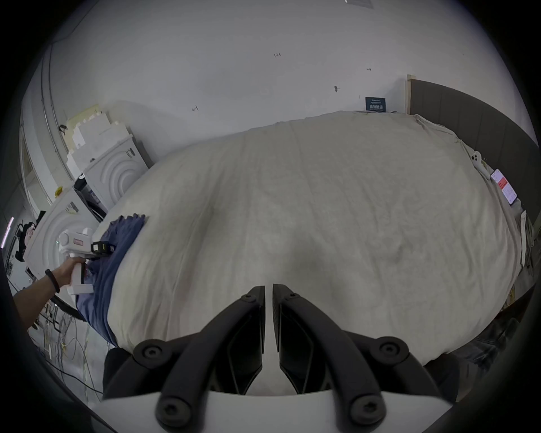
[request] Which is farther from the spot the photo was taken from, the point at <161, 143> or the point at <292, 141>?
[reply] The point at <161, 143>.
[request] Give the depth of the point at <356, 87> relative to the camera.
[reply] 75.1 centimeters.
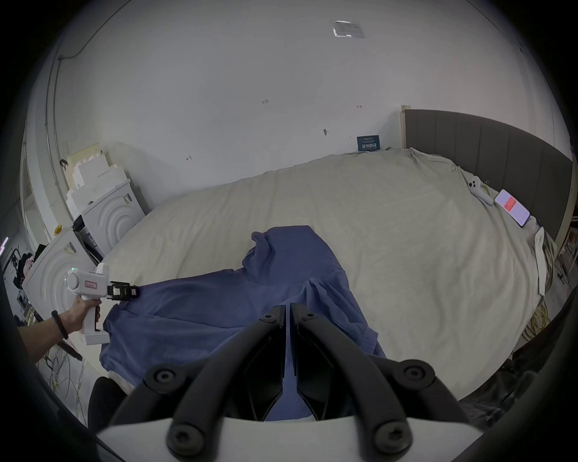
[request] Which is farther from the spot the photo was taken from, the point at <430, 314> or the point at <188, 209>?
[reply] The point at <188, 209>.
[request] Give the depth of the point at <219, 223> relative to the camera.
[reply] 57.2 centimeters.
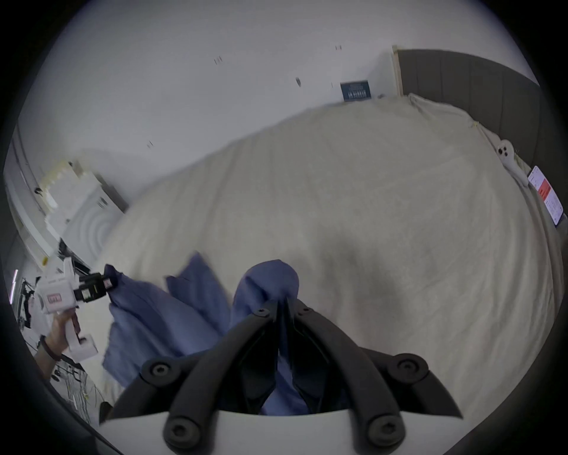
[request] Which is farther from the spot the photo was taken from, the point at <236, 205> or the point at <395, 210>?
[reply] The point at <236, 205>.
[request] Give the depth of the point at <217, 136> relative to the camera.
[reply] 83.2 centimeters.
